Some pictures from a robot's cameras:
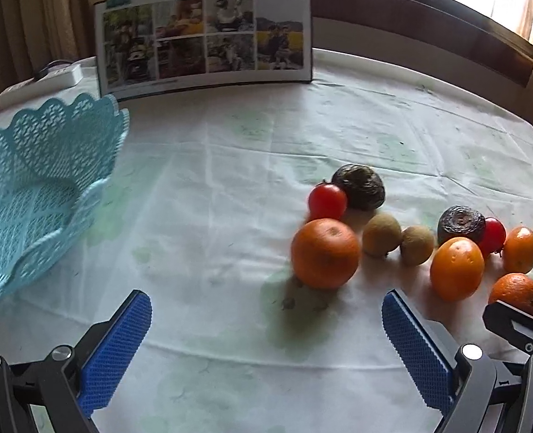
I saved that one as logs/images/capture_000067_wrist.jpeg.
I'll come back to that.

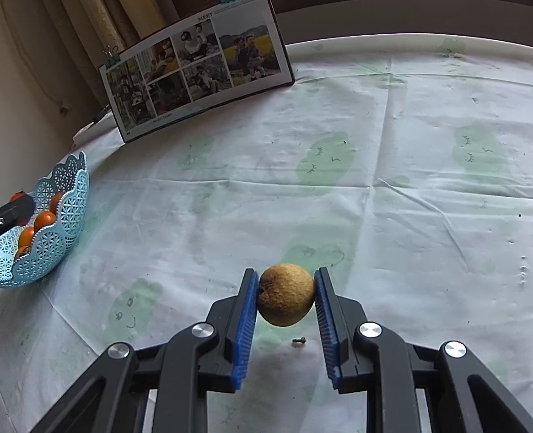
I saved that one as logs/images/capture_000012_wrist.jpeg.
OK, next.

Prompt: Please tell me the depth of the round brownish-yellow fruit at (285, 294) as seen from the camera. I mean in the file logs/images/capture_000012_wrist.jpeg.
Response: 0.108 m

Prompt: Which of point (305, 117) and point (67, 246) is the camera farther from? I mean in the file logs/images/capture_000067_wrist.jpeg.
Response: point (305, 117)

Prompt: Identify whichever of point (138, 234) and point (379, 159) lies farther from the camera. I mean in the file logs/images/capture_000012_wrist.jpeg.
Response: point (138, 234)

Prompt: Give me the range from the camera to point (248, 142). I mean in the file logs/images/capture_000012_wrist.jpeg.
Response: 0.268 m

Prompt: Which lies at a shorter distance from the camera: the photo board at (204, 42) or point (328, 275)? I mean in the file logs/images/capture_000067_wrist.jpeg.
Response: point (328, 275)

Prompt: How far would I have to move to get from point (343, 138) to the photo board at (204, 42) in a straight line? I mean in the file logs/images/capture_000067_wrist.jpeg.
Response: 0.214 m

